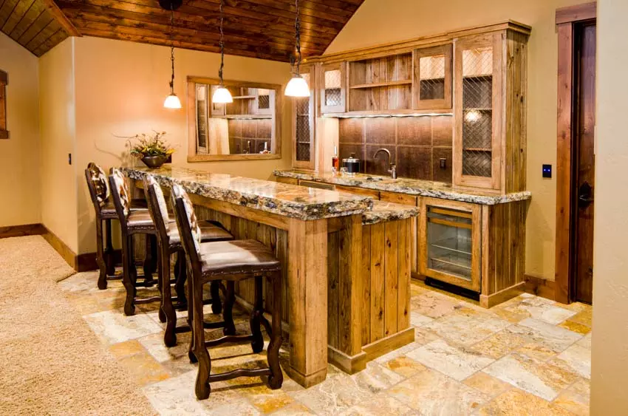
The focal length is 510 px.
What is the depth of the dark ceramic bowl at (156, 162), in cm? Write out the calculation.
Endpoints: (141, 160), (168, 157)
True size ≈ 27.6 cm
Size in pixels = √((168 - 141)² + (160 - 157)²) = 27 px
Depth = focal length · true size / size in pixels = 510 · 27.6 / 27 = 521.3 cm
